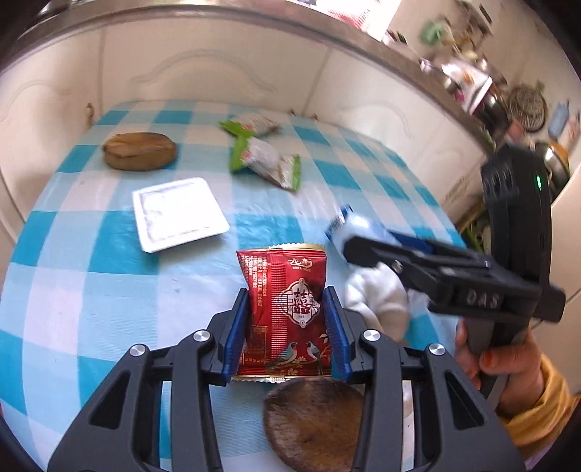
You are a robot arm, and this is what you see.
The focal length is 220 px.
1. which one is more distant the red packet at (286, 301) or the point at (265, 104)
the point at (265, 104)
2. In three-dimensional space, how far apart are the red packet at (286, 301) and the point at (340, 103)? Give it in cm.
43.6 centimetres
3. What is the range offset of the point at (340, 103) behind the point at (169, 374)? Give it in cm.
33.2 centimetres
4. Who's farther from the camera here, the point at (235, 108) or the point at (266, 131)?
the point at (235, 108)
